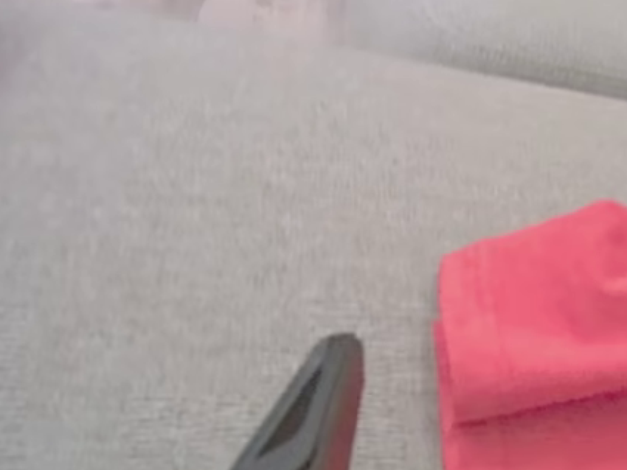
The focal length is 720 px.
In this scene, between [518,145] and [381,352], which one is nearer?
[381,352]

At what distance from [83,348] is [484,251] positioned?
116mm

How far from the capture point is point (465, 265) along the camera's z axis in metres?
0.22

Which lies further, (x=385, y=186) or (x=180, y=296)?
(x=385, y=186)

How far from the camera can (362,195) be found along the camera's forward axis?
0.28m

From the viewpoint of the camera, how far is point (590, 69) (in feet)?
1.99

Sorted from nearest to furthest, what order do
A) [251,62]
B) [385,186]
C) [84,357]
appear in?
1. [84,357]
2. [385,186]
3. [251,62]

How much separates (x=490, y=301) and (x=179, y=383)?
0.09 meters

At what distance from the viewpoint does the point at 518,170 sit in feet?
1.03

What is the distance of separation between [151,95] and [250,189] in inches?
3.19

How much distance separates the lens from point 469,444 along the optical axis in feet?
0.61

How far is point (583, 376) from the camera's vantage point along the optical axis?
18.1 cm

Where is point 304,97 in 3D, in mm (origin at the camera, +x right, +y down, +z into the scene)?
(-2, -62, 348)

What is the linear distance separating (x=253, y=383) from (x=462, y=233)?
105mm

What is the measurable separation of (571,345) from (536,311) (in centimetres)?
1.5

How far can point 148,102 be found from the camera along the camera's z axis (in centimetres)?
32.4

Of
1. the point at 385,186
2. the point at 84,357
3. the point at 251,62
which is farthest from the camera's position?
the point at 251,62

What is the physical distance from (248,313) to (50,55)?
18.3 cm

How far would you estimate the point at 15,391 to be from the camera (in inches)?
7.76

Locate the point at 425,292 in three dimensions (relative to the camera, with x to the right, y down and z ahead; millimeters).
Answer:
(37, 19, 239)

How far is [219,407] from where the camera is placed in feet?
0.64

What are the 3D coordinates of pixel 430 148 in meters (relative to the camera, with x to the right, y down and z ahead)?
(0.052, -0.039, 0.322)

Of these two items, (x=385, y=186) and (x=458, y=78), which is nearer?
(x=385, y=186)
